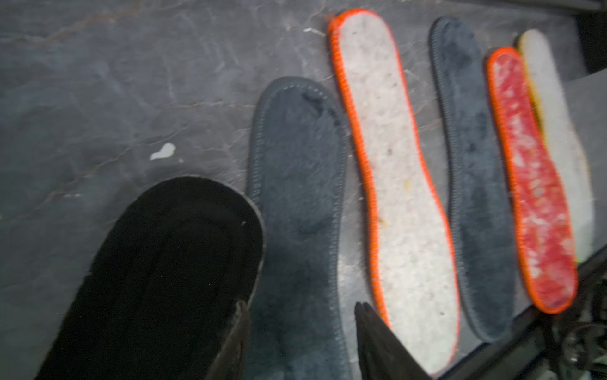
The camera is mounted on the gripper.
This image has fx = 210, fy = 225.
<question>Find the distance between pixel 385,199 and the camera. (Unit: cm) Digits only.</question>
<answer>14</answer>
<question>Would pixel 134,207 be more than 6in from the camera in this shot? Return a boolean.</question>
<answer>false</answer>
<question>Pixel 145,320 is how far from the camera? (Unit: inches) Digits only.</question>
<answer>4</answer>
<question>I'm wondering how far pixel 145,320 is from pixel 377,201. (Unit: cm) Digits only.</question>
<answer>14</answer>
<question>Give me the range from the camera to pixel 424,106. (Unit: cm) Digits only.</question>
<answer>17</answer>
